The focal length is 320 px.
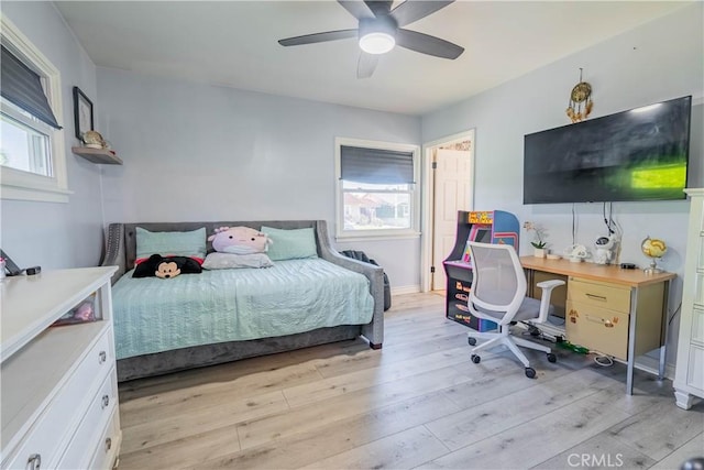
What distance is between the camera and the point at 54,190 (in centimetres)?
199

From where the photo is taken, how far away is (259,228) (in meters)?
3.51

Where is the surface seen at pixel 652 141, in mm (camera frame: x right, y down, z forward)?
(2005, -623, 2105)

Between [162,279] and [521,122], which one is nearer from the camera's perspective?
[162,279]

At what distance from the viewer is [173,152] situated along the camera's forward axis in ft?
10.6

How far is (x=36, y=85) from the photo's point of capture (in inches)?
73.8

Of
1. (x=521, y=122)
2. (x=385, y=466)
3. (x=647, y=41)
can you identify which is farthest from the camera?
(x=521, y=122)

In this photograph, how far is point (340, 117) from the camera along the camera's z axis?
3.94 meters

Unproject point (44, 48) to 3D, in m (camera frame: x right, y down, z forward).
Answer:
(-1.90, -1.15, 1.95)

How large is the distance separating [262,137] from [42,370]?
9.94 ft

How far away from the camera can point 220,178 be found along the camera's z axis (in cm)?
343

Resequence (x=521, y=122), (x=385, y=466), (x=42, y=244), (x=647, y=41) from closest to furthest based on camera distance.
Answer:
(x=385, y=466)
(x=42, y=244)
(x=647, y=41)
(x=521, y=122)

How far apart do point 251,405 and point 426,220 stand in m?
3.28

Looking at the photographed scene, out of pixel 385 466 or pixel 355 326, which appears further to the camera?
pixel 355 326

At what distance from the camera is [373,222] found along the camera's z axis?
429 centimetres

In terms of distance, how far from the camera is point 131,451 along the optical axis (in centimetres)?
154

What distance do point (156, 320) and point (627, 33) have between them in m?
3.88

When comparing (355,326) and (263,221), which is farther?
(263,221)

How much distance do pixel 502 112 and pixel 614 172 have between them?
1.35 m

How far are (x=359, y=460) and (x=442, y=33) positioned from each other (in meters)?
2.79

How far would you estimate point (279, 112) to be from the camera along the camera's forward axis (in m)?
3.64

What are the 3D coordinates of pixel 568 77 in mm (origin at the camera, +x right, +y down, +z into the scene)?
(1864, -1356, 2725)

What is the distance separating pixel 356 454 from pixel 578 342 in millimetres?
1731
